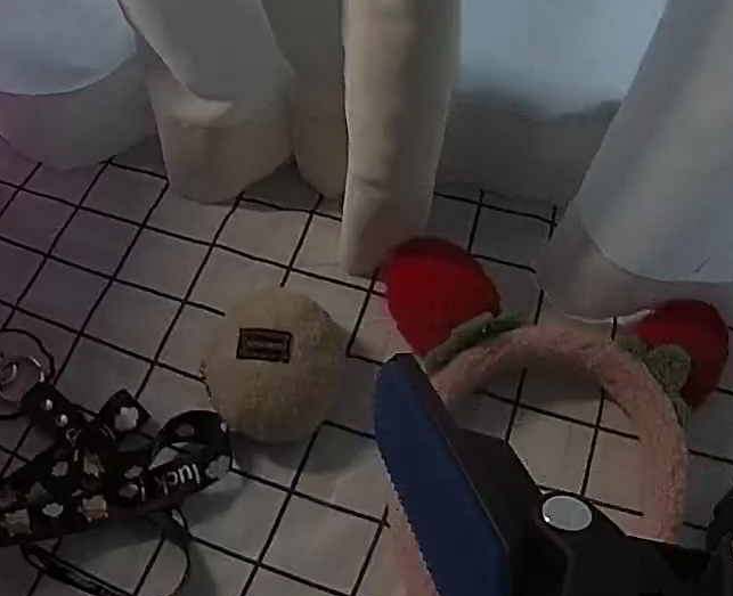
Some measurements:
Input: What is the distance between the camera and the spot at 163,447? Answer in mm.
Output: 323 millimetres
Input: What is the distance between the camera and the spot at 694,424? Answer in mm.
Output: 355 millimetres
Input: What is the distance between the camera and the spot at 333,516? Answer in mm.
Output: 328 millimetres
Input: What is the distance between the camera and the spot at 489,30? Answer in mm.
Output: 322 millimetres
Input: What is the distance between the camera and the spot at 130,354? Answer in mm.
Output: 362 millimetres
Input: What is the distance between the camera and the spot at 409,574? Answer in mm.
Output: 296 millimetres
